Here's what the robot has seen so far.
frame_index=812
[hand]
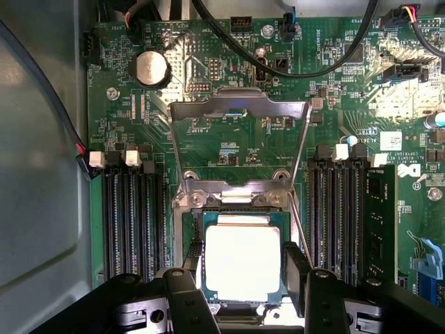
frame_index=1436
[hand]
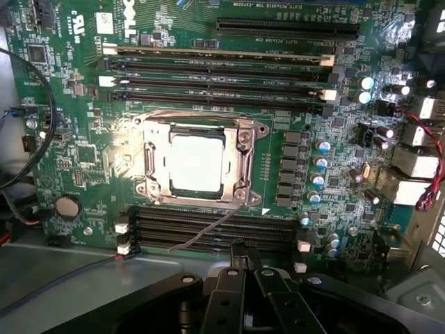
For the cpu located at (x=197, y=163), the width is 4 cm.
